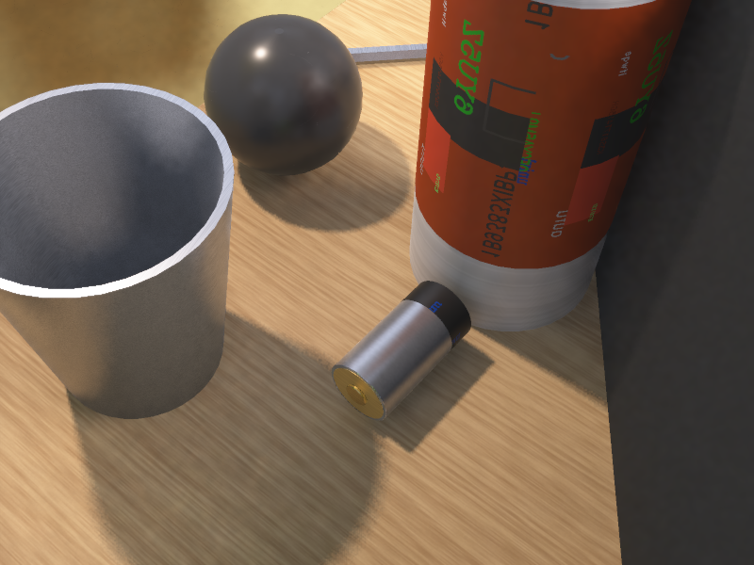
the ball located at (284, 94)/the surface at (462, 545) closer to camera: the surface at (462, 545)
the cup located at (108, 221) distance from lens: 0.334 m
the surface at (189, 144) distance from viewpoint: 0.301 m
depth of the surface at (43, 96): 0.293 m
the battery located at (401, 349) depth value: 0.319 m
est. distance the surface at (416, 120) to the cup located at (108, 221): 0.158 m
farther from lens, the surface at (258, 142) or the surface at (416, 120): the surface at (416, 120)
